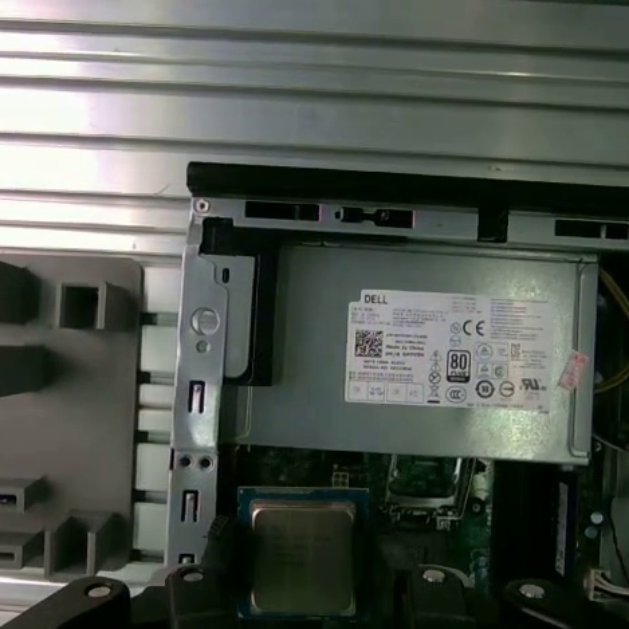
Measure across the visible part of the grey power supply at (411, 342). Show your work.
Real size ≈ 7.8 cm
Opposite edges: (405, 452), (418, 245)
Size in the image = √((418 − 405)² + (452 − 245)²) = 207 px
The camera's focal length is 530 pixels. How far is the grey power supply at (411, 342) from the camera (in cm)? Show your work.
Distance from the camera = focal length × real size ÷ size in the image = 530 × 7.8 ÷ 207 = 20.0 cm
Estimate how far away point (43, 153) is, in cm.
36.5
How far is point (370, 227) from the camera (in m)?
0.191
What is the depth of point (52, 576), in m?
0.310
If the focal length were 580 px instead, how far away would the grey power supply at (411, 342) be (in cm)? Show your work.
Distance from the camera = focal length × real size ÷ size in the image = 580 × 7.8 ÷ 207 = 21.9 cm
